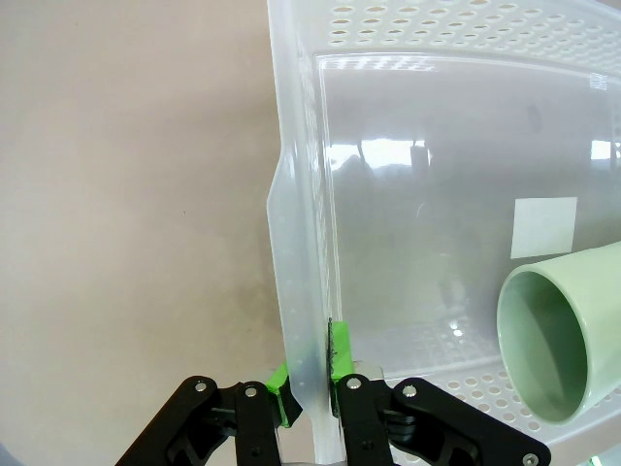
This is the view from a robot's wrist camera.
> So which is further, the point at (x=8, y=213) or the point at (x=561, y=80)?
The point at (x=8, y=213)
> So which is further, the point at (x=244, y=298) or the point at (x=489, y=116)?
The point at (x=244, y=298)
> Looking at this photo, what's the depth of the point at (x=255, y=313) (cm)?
19.9 cm
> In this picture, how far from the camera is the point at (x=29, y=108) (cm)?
16.7 cm
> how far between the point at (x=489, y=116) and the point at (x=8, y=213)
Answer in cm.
31.8 cm
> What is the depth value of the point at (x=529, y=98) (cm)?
15.7 cm
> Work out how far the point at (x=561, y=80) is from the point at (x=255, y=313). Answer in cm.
22.8 cm
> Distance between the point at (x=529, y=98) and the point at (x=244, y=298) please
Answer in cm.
19.8 cm
